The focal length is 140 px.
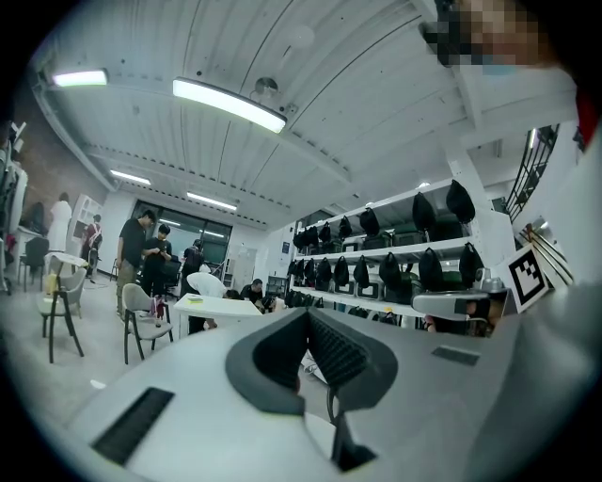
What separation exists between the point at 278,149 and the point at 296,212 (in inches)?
71.85

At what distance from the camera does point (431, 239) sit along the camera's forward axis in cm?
86.3

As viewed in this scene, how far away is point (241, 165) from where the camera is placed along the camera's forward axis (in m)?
2.239

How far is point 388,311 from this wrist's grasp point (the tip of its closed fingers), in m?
1.040

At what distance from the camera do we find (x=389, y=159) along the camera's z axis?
5.771ft

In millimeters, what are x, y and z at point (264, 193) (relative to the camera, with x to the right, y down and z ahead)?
(-896, -1049, 3131)

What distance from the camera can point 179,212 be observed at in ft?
12.111

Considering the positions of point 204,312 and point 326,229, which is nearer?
point 204,312

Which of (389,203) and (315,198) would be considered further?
(315,198)

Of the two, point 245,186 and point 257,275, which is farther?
point 257,275

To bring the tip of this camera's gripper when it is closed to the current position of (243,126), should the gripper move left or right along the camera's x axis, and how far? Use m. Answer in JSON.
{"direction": "left", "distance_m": 0.804}

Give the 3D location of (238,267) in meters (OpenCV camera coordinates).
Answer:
(-2.012, 0.898, 4.112)

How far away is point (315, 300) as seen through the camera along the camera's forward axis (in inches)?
56.98

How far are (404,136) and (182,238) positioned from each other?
5.700 metres

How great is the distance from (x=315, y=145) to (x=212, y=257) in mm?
4529

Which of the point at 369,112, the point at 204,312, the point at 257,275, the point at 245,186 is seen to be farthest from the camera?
the point at 257,275

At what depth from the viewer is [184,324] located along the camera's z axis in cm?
114.2

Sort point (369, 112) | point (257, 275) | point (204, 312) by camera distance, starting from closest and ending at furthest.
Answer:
point (204, 312) < point (369, 112) < point (257, 275)

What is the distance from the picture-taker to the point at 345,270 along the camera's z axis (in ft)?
4.029

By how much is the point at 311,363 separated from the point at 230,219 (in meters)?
4.556

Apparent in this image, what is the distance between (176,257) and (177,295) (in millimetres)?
1076

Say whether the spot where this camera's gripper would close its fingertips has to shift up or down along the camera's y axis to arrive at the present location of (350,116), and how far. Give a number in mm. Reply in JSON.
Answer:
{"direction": "up", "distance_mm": 1446}

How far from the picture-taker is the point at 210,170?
2373 mm

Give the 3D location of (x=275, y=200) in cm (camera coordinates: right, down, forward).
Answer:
(-69.9, -95.4, 338.1)

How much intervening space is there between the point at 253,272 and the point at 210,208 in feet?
8.392

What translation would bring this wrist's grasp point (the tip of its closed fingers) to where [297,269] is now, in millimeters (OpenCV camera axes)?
(-84, 343, 1681)

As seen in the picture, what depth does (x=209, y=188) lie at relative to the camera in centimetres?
281.3
